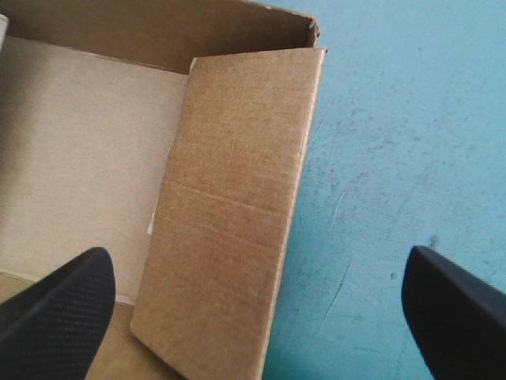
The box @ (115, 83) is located 9.2 inches from the end effector's fingertips.
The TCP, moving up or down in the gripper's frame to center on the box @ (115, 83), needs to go 1.2 inches up.
